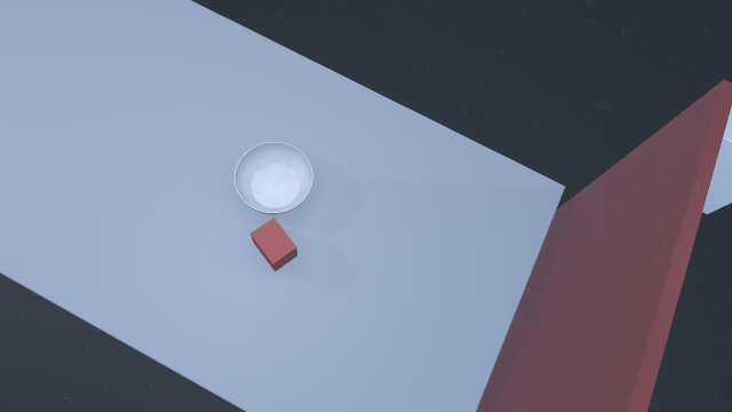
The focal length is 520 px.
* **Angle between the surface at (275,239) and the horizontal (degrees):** 0
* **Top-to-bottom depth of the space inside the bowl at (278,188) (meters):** 0.045
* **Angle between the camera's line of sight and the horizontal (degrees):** 69
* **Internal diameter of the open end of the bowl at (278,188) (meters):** 0.149
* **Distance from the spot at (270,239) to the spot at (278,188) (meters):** 0.139
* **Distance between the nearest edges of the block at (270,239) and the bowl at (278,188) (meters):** 0.013
